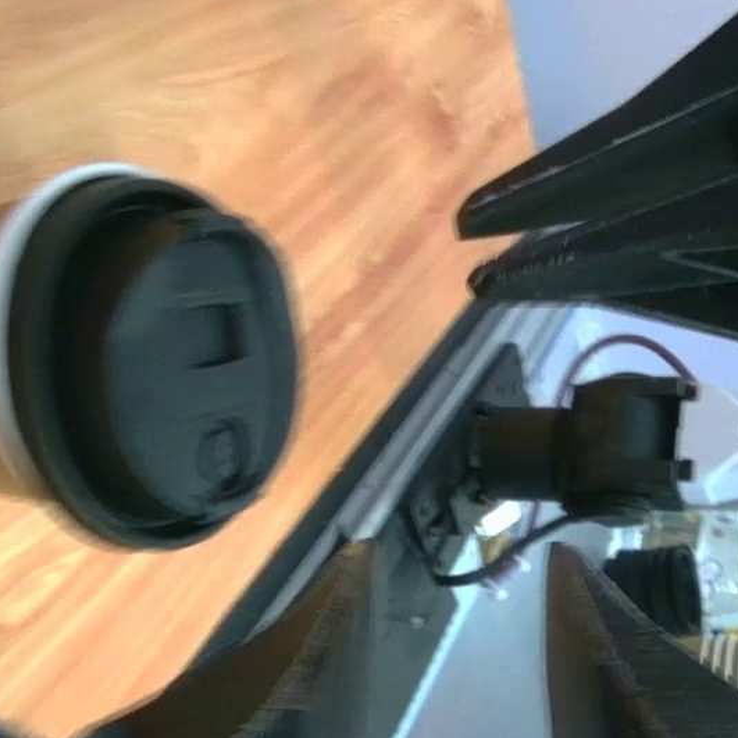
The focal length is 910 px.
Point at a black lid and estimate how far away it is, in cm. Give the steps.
Position in the image: (154, 357)
Edge pixels: (153, 179), (153, 546)
Apparent size = 546 - 179 = 367 px
True size ≈ 8.5 cm
Depth = focal length × true size / apparent size = 910 × 8.5 / 367 = 21.1 cm
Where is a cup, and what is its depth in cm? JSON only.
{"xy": [43, 355], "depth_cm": 18.4}
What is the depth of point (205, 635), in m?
0.378
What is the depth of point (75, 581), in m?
0.316
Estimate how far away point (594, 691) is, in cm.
9.9
